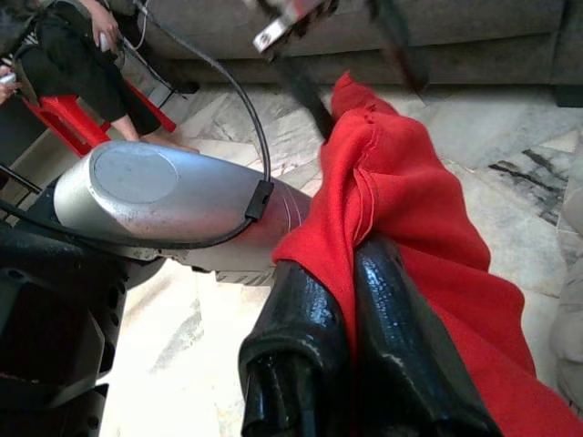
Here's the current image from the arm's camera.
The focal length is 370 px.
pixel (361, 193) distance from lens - 3.1 inches
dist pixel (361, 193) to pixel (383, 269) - 0.8 inches
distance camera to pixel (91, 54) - 52.0 inches
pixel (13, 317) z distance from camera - 5.9 inches
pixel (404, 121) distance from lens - 4.9 inches
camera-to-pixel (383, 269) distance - 2.5 inches
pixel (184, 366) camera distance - 37.4 inches
